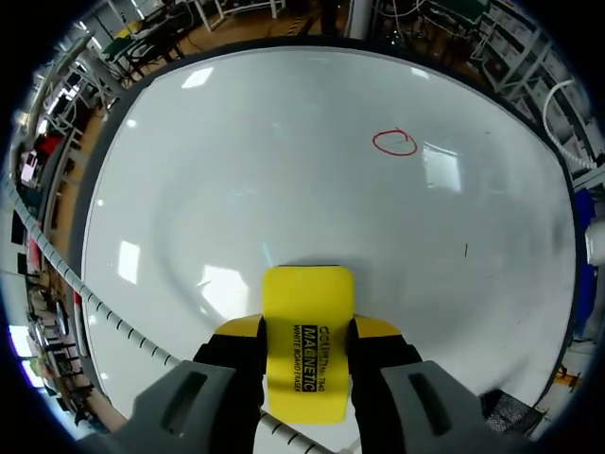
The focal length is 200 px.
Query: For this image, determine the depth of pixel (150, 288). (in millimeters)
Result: approx. 130 millimeters
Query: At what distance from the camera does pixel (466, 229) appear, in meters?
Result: approx. 0.125 meters
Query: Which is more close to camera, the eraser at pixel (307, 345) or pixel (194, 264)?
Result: the eraser at pixel (307, 345)
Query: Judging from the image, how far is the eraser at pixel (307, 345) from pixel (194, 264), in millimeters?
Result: approx. 101 millimeters
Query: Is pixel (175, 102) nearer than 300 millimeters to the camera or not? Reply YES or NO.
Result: YES
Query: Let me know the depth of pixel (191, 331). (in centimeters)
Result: approx. 12.3 centimeters
